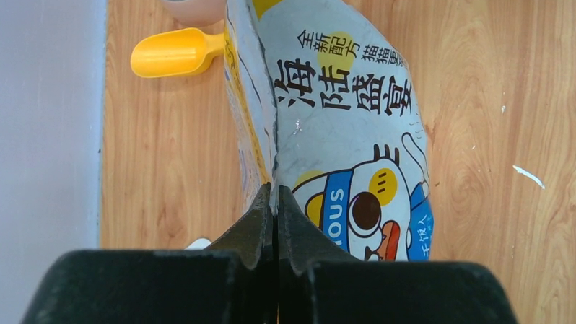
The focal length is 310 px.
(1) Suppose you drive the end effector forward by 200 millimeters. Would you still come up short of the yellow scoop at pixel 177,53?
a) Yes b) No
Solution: a) Yes
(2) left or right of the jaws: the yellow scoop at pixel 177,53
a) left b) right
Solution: a) left
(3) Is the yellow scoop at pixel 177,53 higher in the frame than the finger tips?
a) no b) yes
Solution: b) yes
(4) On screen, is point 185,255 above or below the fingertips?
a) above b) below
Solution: b) below
